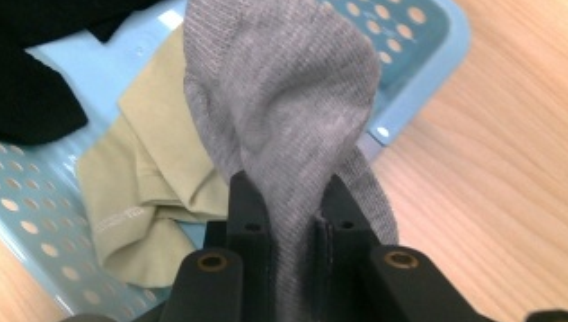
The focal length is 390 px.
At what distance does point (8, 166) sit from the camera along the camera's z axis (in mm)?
200

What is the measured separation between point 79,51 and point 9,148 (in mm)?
80

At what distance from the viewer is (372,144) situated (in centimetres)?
16.8

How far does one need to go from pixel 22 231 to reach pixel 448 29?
208mm

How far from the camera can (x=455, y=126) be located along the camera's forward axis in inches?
9.96

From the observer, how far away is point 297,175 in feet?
0.264

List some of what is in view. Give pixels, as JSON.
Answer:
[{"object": "grey sock", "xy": [290, 94]}]

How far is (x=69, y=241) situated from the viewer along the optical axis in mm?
191

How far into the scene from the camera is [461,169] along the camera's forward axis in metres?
0.250

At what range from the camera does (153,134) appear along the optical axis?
23.2 cm

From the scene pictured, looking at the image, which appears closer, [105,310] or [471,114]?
[105,310]

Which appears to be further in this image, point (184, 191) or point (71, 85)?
point (71, 85)

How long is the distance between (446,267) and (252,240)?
0.203 metres

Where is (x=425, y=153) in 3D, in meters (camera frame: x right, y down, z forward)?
(0.086, -0.004, 0.250)

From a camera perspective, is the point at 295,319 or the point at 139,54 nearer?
the point at 295,319

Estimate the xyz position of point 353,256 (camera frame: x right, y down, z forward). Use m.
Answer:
(0.013, 0.018, 0.076)

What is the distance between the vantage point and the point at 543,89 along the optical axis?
257 millimetres

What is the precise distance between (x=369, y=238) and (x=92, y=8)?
0.256 m
